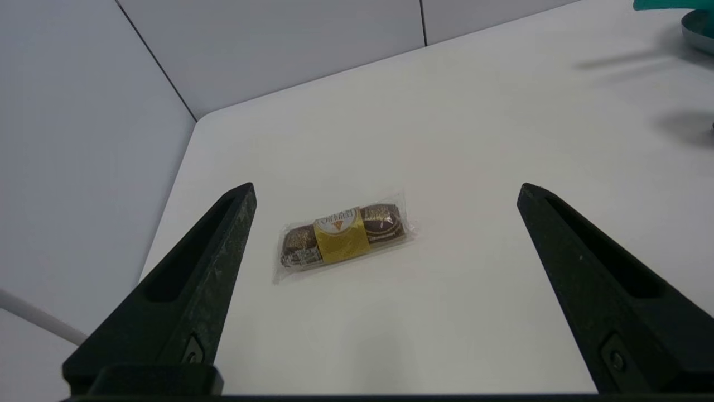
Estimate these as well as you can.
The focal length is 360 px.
the surface at x=51, y=73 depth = 34 centimeters
the surface at x=435, y=194 depth estimate = 35 centimeters
the surface at x=234, y=32 camera depth = 54 centimeters
depth to the surface at x=545, y=235 = 11 centimeters
the surface at x=277, y=26 depth from viewpoint = 54 centimeters
the surface at x=536, y=215-to-surface at x=290, y=111 depth gap = 42 centimeters
true distance the surface at x=234, y=32 to the surface at x=435, y=194 = 40 centimeters
